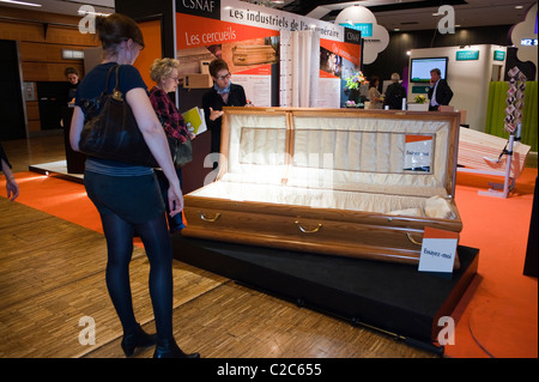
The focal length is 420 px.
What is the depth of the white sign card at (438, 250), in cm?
231.7
